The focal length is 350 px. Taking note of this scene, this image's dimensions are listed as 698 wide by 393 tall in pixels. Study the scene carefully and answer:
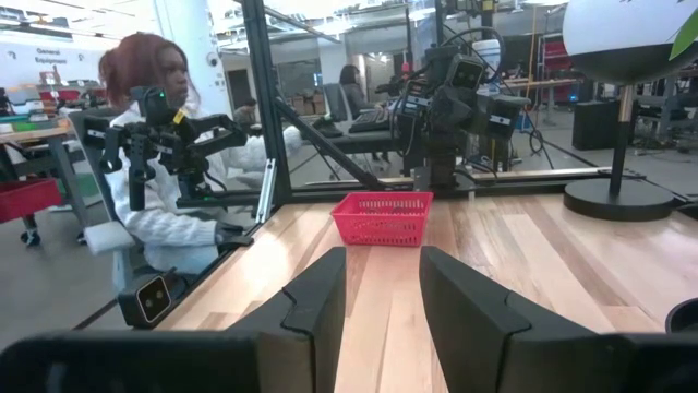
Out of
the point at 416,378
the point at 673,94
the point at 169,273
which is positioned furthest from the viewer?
the point at 673,94

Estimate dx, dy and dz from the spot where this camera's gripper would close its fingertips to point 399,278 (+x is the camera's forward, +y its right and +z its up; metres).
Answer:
(0.357, 0.053, -0.086)

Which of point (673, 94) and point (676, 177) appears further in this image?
point (673, 94)

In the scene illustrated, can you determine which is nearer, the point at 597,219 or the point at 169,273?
the point at 169,273

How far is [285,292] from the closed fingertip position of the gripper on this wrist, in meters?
0.043

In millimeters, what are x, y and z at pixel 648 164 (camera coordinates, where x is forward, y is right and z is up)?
(3152, 2672, 313)

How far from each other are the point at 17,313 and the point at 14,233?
187.4 cm

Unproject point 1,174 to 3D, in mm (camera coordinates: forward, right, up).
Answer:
(2808, -2794, 200)

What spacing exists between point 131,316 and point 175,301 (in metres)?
0.063

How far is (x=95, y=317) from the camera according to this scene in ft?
6.297

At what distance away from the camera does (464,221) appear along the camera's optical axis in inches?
24.56

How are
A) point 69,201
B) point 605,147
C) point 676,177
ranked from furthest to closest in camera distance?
1. point 605,147
2. point 69,201
3. point 676,177

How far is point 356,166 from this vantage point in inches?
30.17

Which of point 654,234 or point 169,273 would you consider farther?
point 654,234

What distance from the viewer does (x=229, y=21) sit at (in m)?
4.213

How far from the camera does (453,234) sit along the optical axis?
0.581 meters

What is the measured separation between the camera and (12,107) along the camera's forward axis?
9.642 feet

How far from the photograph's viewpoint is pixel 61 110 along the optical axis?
313.1cm

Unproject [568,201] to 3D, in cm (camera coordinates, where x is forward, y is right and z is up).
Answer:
(62.9, 38.9, -0.4)

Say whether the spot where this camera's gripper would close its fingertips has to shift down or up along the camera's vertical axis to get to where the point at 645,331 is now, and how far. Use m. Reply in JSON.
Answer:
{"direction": "down", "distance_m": 0.108}

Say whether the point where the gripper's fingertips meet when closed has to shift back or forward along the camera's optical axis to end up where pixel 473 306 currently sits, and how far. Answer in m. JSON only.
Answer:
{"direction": "back", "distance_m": 0.039}

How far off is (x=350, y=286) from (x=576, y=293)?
0.866 feet

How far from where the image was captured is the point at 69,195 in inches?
114.99

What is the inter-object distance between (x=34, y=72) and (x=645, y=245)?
520.2 cm

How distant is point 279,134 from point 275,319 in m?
0.742

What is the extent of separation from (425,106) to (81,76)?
500.9 centimetres

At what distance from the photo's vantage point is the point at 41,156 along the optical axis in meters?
3.061
